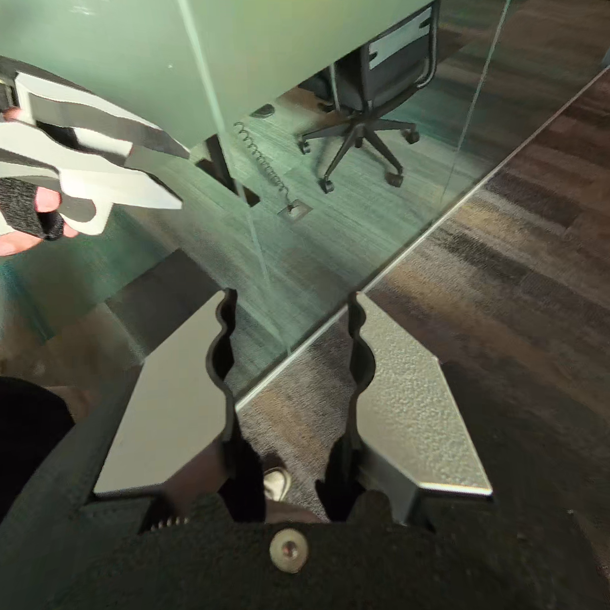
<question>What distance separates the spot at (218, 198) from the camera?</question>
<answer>1.92m</answer>
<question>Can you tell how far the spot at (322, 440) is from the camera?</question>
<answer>1.13m</answer>
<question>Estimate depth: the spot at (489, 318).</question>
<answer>1.35m</answer>
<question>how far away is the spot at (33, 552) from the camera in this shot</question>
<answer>0.05m</answer>
